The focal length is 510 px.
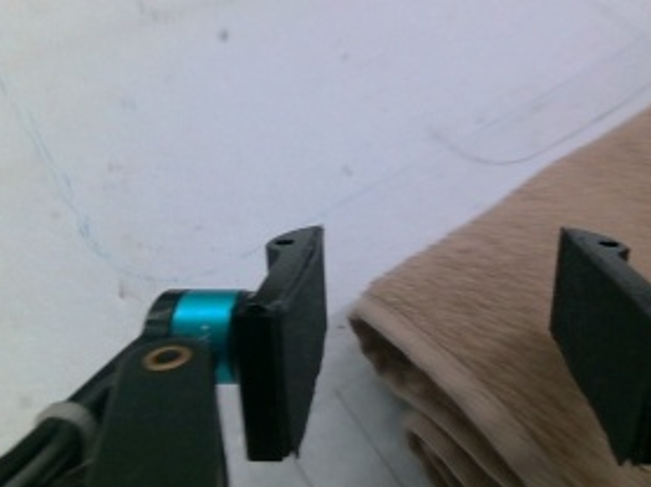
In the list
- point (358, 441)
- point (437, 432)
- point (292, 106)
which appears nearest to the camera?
point (437, 432)

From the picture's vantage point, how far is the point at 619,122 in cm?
21.8

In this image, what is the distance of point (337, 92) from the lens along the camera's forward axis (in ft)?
0.740

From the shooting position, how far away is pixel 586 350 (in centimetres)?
8.6

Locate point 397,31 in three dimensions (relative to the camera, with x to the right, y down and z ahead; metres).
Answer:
(0.037, -0.107, 0.253)

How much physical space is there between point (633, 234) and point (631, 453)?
102mm

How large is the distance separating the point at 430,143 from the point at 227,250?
0.093 meters

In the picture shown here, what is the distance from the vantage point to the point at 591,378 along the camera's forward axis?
84mm

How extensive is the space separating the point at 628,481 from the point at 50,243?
18.0cm

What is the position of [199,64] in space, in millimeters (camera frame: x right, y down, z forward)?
(-55, -80, 235)

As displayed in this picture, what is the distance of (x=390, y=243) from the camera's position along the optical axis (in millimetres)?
179

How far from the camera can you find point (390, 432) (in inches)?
5.63

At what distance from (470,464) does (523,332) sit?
3.2cm

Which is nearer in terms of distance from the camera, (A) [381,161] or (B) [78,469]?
(B) [78,469]

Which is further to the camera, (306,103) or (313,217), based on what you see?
(306,103)

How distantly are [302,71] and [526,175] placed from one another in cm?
11.1

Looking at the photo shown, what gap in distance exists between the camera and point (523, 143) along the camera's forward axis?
20.8cm

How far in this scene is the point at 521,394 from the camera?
9.8 centimetres

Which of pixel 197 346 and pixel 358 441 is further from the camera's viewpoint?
pixel 358 441

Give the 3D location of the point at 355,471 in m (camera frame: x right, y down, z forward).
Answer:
(0.009, 0.062, 0.138)

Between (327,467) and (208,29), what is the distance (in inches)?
8.11

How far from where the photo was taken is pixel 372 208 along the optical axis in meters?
0.188

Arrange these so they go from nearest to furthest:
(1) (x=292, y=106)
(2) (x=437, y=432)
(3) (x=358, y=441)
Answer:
(2) (x=437, y=432), (3) (x=358, y=441), (1) (x=292, y=106)
